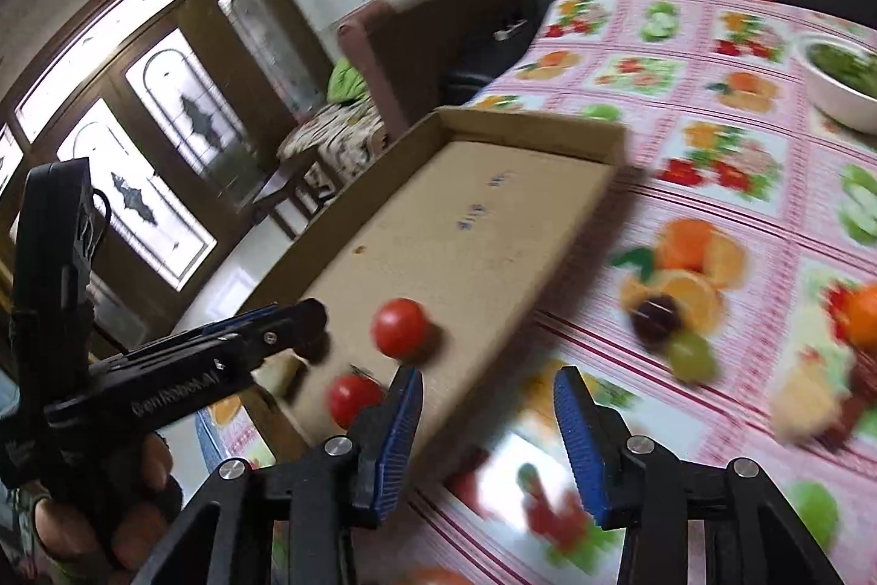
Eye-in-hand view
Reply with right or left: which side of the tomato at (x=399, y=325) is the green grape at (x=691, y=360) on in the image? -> right
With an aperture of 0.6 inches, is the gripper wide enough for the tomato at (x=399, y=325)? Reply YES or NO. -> NO
